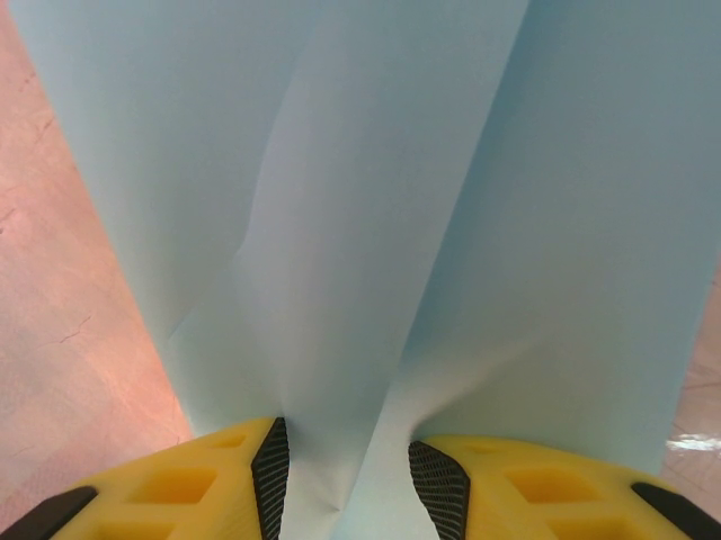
The real-world distance between the surface at (119,224) and the surface at (404,212) is approximately 5.1 centimeters.
Ranking the surface at (119,224) and the surface at (601,60) by depth, the farther comes out as the surface at (119,224).
Straight-line distance, the surface at (601,60) to the surface at (215,138): 5.2 centimeters.
From the look of it, the surface at (404,212) is 6.3 centimeters from the camera.
Straight-line distance, the surface at (338,469) to the surface at (245,457): 2.8 centimeters.
